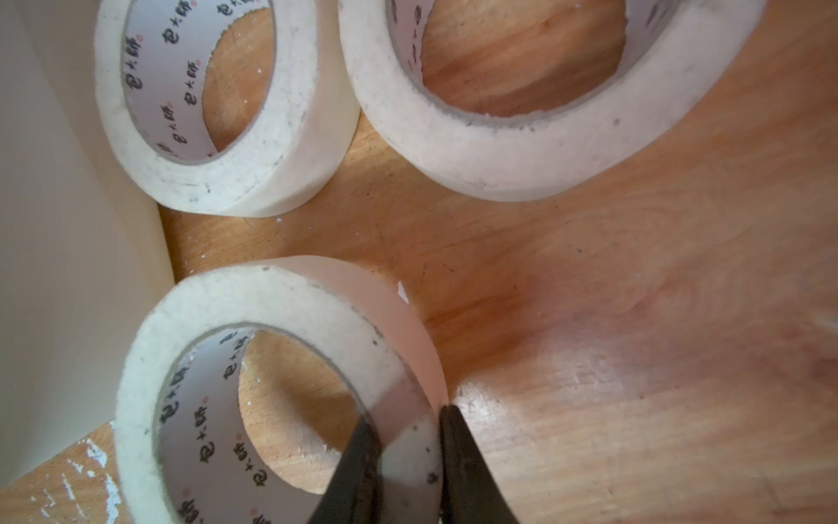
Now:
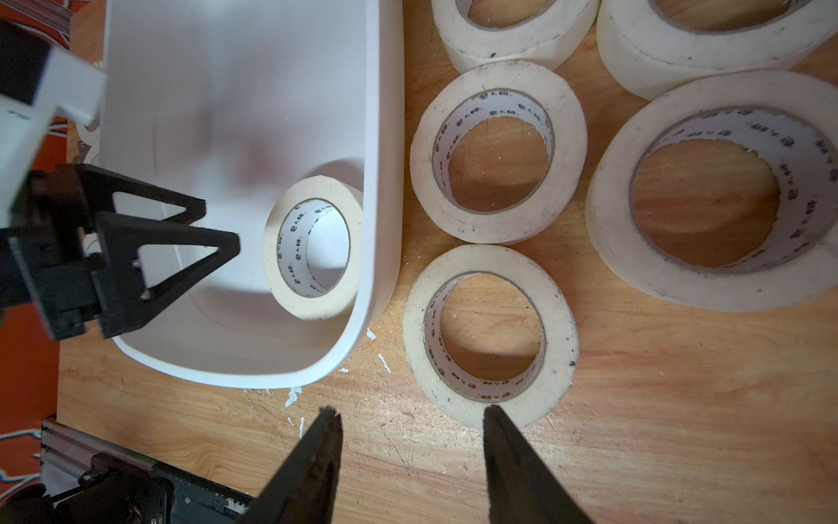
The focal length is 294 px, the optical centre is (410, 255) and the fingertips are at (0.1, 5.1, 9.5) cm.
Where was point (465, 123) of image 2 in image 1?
[186, 37]
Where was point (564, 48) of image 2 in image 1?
out of view
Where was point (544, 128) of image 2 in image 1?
out of view
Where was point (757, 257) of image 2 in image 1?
[611, 78]
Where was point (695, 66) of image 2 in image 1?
out of view
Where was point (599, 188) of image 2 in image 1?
[347, 42]
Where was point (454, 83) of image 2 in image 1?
out of view
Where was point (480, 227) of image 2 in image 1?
[216, 182]
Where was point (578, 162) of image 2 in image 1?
[309, 14]
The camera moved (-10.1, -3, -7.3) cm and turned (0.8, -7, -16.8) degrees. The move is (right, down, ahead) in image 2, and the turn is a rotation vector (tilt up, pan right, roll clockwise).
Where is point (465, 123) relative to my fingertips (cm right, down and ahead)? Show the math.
In image 1: (186, 37)
Lens distortion: small
With the camera's turn undone = (186, 37) rotated by (-0.8, 7, 16.8) degrees = (304, 11)
Disparity in x = 304 − 465 = -161 px
Pixels from centre = 304 − 410 = -106 px
Depth = (focal length × move right − pixels from centre × move ahead) ÷ disparity = (294 × (-10.1) − (-106) × (-7.3)) ÷ (-161) = (-2969.4 − 773.8) ÷ (-161) = -3743.2 ÷ (-161) = 23.2 cm
Right of the camera ≈ 4.4 cm
Down from the camera ≈ -9.7 cm
Offset = (right, down, depth) − fingertips = (4.4, -9.7, 23.2) − (0.1, 5.1, 9.5) = (4.3, -14.8, 13.7) cm
Is that point where the fingertips would close? no
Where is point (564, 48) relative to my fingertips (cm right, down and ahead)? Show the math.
In image 1: out of view, so can't triangulate
Depth ≈ 20.1 cm
Right of the camera ≈ 10.7 cm
Down from the camera ≈ -13.2 cm
Offset = (right, down, depth) − fingertips = (10.7, -13.2, 20.1) − (0.1, 5.1, 9.5) = (10.6, -18.3, 10.6) cm
Is that point where the fingertips would close? no
